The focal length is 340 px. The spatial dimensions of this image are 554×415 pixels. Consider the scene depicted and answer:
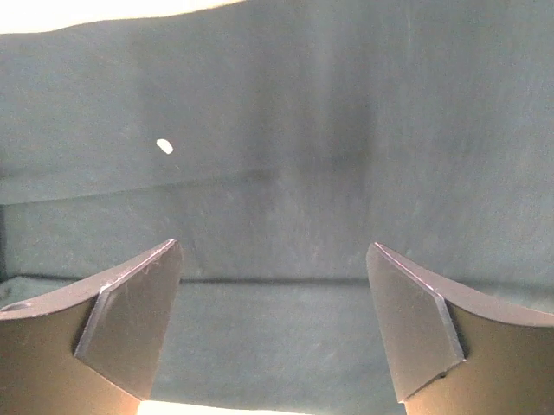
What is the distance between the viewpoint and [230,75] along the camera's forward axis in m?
0.225

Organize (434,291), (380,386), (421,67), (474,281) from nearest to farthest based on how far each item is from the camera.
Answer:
(434,291), (421,67), (474,281), (380,386)

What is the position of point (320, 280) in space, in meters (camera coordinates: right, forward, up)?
(0.030, 0.243, -0.053)

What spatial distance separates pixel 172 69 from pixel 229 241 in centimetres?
12.6

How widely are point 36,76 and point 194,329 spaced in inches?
8.77

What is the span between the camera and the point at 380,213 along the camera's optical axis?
22.8 cm

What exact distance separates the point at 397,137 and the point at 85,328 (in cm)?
19.9

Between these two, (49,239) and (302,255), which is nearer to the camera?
(302,255)

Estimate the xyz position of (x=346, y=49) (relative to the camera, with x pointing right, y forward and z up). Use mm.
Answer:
(43, 211, 99)

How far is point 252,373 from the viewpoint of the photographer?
0.875 feet

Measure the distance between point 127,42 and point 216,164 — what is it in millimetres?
103

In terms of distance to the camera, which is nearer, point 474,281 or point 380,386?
point 474,281

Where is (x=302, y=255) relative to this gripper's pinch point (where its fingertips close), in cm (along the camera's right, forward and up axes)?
(2.0, 9.2, -1.6)

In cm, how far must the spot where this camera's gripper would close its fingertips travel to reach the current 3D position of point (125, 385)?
7.5

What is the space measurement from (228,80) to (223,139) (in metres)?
0.039

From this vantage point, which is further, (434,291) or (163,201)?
(163,201)

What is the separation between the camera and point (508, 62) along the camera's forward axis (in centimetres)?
20.0

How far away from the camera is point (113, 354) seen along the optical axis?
89 mm

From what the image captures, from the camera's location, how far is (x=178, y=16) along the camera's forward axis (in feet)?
0.730

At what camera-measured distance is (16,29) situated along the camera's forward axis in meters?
0.240

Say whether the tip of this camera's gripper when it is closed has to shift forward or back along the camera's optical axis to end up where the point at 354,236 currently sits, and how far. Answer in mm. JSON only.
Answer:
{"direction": "forward", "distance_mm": 84}

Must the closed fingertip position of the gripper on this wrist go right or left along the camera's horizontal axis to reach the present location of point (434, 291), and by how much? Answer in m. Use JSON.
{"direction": "right", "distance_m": 0.044}

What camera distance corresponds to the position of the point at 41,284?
28.1cm

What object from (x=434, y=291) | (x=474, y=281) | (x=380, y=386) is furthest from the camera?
(x=380, y=386)

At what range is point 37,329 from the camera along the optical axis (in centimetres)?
6.1

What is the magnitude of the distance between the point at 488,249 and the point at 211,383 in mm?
231

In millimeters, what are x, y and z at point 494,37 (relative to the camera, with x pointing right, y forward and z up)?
(128, 198, 100)
